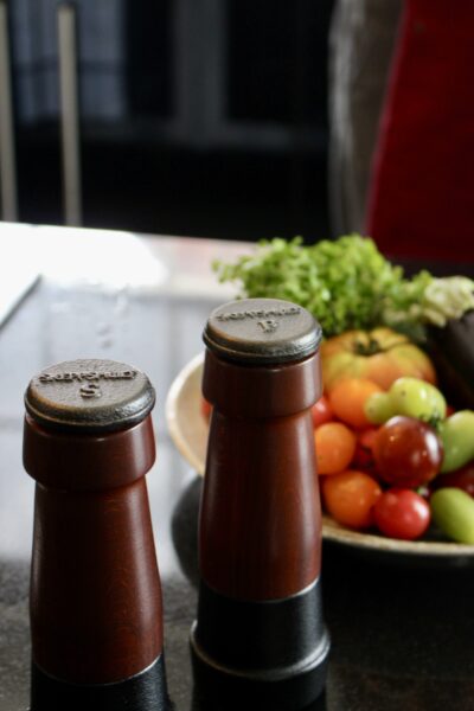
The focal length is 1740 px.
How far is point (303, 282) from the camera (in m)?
1.166
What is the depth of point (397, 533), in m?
0.976
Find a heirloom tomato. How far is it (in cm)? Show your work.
Position in the image: (373, 358)
Opposite edges: (321, 356), (430, 360)
Size in the image = sqrt((430 - 321)**2 + (360 - 356)**2) = 109 px
Real size ~ 7.0 cm
Depth = focal length * real size / size in the image = 1740 * 7.0 / 109 = 111.7 cm
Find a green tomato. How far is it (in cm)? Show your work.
Position in the image: (417, 399)
Opposite edges: (390, 388), (444, 411)
Size in the image = sqrt((444 - 390)**2 + (411 - 388)**2) = 59 px
Real size ~ 3.4 cm
Depth = focal length * real size / size in the image = 1740 * 3.4 / 59 = 100.3 cm
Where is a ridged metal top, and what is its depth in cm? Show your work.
Position in the image: (89, 396)
Opposite edges: (25, 397), (154, 395)
Size in the image = sqrt((154 - 25)**2 + (397 - 395)**2) = 129 px
Real size ~ 5.7 cm
Depth = focal length * real size / size in the image = 1740 * 5.7 / 129 = 76.9 cm
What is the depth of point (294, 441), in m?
0.825
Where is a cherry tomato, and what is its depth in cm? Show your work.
Position in the image: (407, 452)
Opposite edges: (386, 422), (427, 480)
Size in the image = sqrt((427 - 386)**2 + (480 - 422)**2) = 71 px
Real size ~ 3.9 cm
Depth = focal length * real size / size in the image = 1740 * 3.9 / 71 = 95.6 cm
